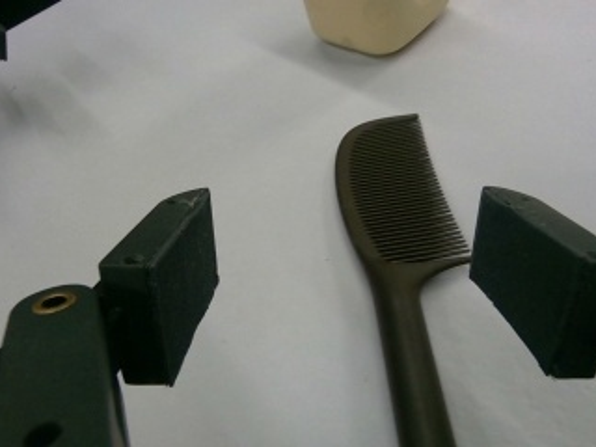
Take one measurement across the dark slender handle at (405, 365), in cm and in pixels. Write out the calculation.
Physical size ≈ 1.8 cm
Edges: (388, 370), (433, 359)
Size in pixels = √((433 − 388)² + (370 − 359)²) = 46 px
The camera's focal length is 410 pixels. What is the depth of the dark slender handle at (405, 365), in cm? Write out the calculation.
Distance from the camera = focal length × physical size / size in pixels = 410 × 1.8 / 46 = 16.0 cm
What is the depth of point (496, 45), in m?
0.259
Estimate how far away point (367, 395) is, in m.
0.155
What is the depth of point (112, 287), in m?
0.069
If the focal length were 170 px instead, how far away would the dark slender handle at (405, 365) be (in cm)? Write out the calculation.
Distance from the camera = focal length × physical size / size in pixels = 170 × 1.8 / 46 = 6.7 cm
